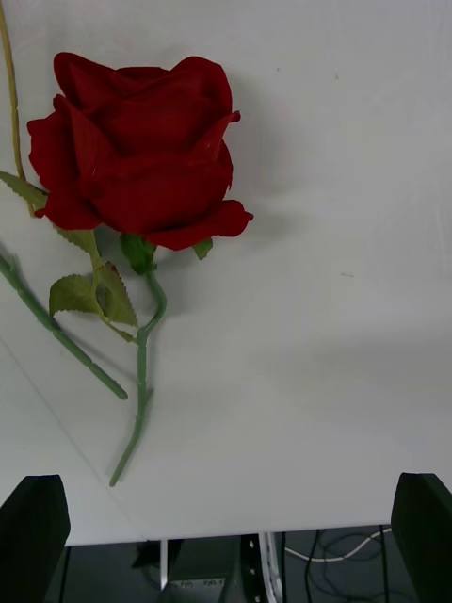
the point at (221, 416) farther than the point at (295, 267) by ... 2.5 inches.
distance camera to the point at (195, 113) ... 5.1 inches.
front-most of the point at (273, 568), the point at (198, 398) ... The point at (198, 398).
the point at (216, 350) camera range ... 9.4 inches.
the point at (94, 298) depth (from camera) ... 8.3 inches.
